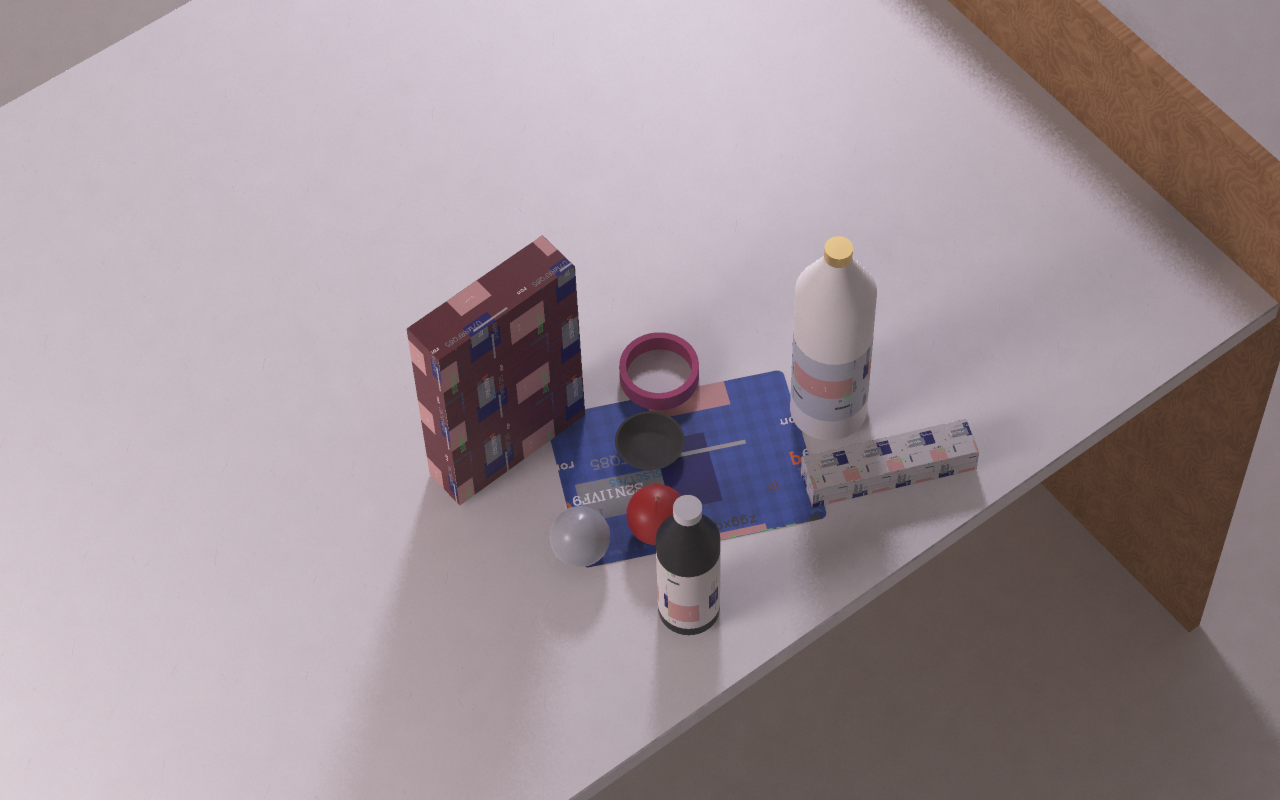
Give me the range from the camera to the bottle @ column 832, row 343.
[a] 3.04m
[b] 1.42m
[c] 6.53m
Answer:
[a]
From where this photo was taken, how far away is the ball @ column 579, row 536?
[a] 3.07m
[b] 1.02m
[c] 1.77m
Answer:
[a]
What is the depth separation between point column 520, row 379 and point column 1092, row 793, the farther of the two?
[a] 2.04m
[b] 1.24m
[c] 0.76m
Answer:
[c]
